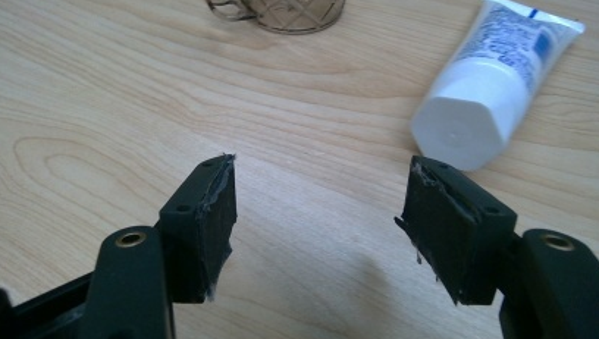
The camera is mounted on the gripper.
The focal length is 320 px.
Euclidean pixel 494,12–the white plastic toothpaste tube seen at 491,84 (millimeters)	88
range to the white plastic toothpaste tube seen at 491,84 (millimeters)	122
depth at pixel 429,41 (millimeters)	204
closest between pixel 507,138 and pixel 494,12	pixel 507,138
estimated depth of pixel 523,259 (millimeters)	63
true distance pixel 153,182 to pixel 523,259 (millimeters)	134
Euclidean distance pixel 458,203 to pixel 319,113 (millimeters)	101
